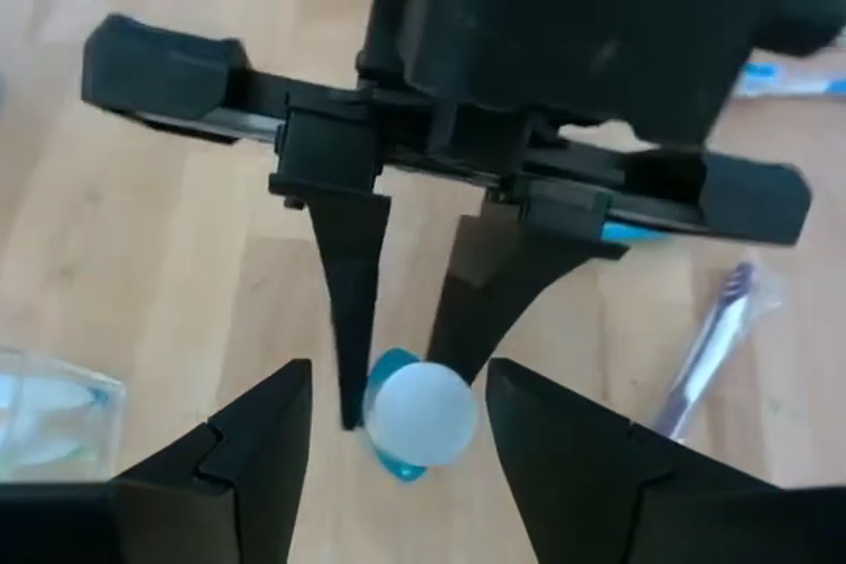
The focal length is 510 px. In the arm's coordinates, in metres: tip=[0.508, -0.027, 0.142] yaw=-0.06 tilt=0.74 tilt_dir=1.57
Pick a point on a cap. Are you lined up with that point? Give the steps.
Cap: pixel (420, 415)
Spot straight below the gripper: (397, 375)
Gap right in the image: about 0.005 m
Gap up in the image: about -0.009 m
Image right, in the arm's axes = (cos(yaw), sin(yaw)) = (cos(-0.06), sin(-0.06)) = (0.998, -0.060)
Image up, in the arm's axes = (-sin(yaw), cos(yaw)) = (0.060, 0.998)
Move = gap right * image right + gap up * image up = 0.005 * (0.998, -0.060) + (-0.009) * (0.060, 0.998) = (0.004, -0.009) m
New position = tip + move = (0.508, -0.027) + (0.004, -0.009) = (0.512, -0.036) m
Length of the move = sqrt(0.004^2 + (-0.009)^2) = 0.010 m
Lined up (within 0.02 m)? 0.010 < 0.02, so yes
